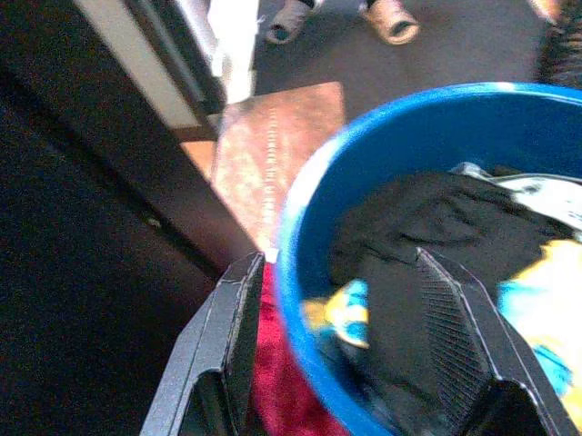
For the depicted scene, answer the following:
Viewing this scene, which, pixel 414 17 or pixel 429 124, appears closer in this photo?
pixel 429 124

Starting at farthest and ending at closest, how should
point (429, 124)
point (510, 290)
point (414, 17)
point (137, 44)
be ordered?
1. point (414, 17)
2. point (137, 44)
3. point (429, 124)
4. point (510, 290)

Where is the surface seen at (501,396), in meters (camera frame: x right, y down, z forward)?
(0.038, 0.033, 0.067)

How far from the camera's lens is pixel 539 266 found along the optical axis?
0.276 m

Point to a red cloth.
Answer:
(286, 381)

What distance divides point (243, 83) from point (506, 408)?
1.208m

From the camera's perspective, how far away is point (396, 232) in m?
0.324

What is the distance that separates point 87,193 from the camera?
0.709 ft

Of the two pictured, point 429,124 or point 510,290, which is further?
point 429,124

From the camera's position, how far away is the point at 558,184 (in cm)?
32.1

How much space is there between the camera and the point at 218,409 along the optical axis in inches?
2.78

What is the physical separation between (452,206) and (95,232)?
0.278 m

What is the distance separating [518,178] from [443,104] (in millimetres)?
103

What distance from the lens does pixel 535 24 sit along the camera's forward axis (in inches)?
39.86

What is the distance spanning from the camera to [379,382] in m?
0.275

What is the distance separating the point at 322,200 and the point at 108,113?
0.169 meters

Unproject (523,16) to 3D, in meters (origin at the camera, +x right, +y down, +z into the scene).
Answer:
(0.656, -0.572, 1.038)

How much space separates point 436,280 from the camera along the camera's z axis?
0.325ft
